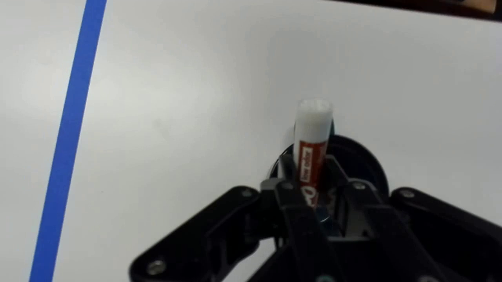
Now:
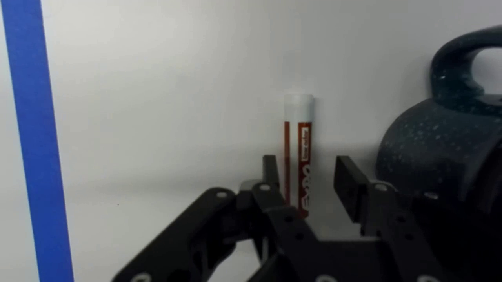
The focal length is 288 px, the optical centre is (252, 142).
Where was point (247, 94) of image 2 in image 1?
[194, 136]
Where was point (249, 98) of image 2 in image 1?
[195, 138]
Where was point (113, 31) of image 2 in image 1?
[126, 95]
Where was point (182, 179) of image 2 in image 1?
[147, 182]
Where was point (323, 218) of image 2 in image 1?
hidden
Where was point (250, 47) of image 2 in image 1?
[199, 111]
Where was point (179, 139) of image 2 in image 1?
[150, 157]
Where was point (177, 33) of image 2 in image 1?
[160, 100]
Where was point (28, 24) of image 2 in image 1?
[83, 87]
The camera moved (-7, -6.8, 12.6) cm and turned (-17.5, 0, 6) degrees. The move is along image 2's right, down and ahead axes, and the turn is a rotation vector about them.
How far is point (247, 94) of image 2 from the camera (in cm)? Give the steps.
Match in image 1: (194, 136)
Lens distortion: small
Without the rotation = (194, 136) rotated by (17.5, 0, -6) degrees = (186, 51)
Parallax in x = 186 − 247 = -61 px
Pixels from centre = 186 − 252 = -66 px
Depth = (focal length × move right − pixels from centre × move ahead) / parallax = (288 × (-7) − (-66) × 12.6) / (-61) = (-2016 − (-831.6)) / (-61) = -1184.4 / (-61) = 19.4 cm
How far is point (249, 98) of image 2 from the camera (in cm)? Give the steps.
Match in image 1: (195, 138)
Lens distortion: small
Without the rotation = (195, 138) rotated by (17.5, 0, -6) degrees = (187, 53)
Parallax in x = 187 − 249 = -62 px
Pixels from centre = 187 − 252 = -65 px
Depth = (focal length × move right − pixels from centre × move ahead) / parallax = (288 × (-7) − (-65) × 12.6) / (-62) = (-2016 − (-819)) / (-62) = -1197 / (-62) = 19.3 cm
